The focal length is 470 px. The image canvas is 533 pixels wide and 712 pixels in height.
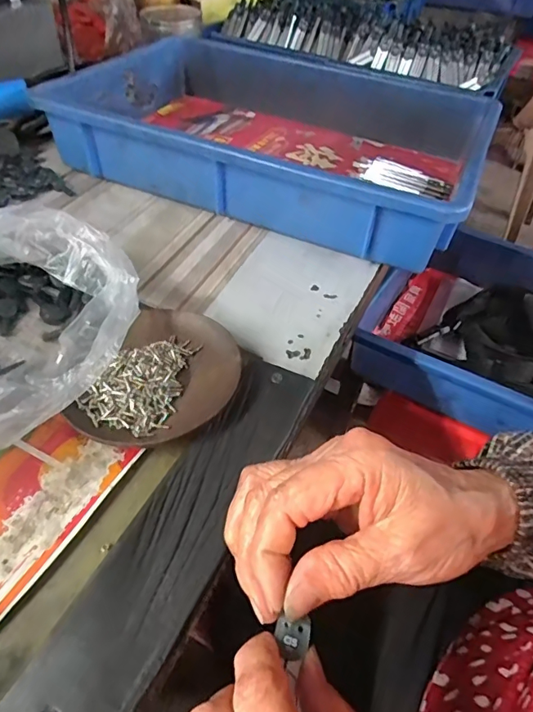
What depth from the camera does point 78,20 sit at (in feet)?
2.26

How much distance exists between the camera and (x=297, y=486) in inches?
7.63

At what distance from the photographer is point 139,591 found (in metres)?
0.22

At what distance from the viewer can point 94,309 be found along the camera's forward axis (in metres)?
0.33

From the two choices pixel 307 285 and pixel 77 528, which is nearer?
pixel 77 528

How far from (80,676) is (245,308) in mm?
263

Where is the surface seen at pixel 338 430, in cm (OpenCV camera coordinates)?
(16.6, 17.0, 108.1)

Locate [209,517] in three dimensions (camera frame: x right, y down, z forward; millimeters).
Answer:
(-31, 87, 253)

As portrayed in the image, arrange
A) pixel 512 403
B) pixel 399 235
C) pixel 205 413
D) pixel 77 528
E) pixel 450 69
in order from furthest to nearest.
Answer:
pixel 450 69, pixel 512 403, pixel 399 235, pixel 205 413, pixel 77 528

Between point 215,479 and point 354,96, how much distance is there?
54.2 cm

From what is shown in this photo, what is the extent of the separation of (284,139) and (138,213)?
249 mm

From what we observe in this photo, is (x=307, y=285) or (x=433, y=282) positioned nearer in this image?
(x=307, y=285)

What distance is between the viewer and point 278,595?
0.19 m

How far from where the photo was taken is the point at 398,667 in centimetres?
34.5

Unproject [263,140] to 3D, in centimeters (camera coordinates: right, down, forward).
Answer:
(-0.4, -27.8, 60.7)

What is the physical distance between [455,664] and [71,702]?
0.24 metres

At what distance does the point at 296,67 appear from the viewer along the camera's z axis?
603 mm

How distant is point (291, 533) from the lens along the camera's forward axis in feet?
0.62

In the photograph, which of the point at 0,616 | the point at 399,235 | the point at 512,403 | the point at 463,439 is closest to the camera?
the point at 0,616

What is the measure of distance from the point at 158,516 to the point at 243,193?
30.6cm

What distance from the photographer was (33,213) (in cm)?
34.2

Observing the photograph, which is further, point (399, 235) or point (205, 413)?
point (399, 235)

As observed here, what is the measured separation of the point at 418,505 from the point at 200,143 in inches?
13.89
